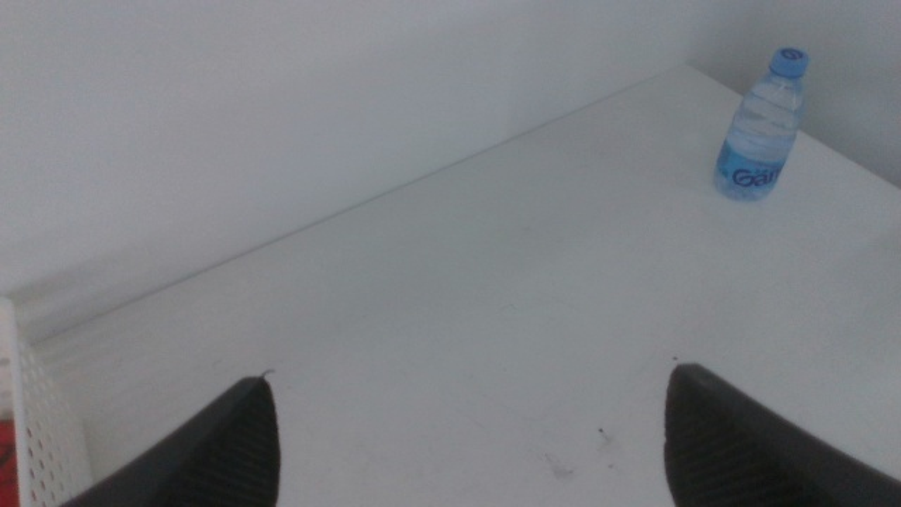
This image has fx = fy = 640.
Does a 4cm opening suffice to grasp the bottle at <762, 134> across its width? no
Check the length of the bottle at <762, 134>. 16.2cm
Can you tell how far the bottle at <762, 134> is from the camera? 63.3cm
